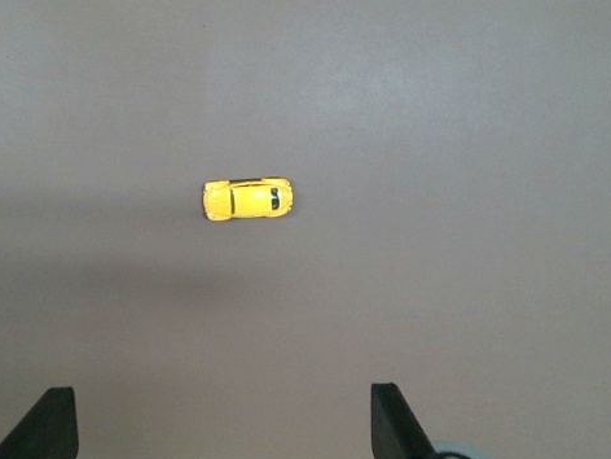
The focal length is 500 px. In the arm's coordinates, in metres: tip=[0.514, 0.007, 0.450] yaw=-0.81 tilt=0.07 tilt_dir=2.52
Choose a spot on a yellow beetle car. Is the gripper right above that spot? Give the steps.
Yellow beetle car: pixel (259, 197)
Going straight down, the gripper lands at: (271, 213)
Offset right in the image ≈ -0.012 m
Offset up in the image ≈ 0.019 m
Image right, in the arm's axes = (cos(yaw), sin(yaw)) = (cos(-0.81), sin(-0.81)) = (0.689, -0.724)
Image up, in the arm's axes = (-sin(yaw), cos(yaw)) = (0.724, 0.689)
Move = offset right × image right + offset up × image up = -0.012 × (0.689, -0.724) + 0.019 × (0.724, 0.689) = (0.005, 0.022) m
Target = tip + move = (0.514, 0.007) + (0.005, 0.022) = (0.519, 0.029) m
Length of the move = √(0.005² + 0.022²) = 0.023 m
Lined up (within 0.02 m)? 0.023 ≥ 0.02, so no
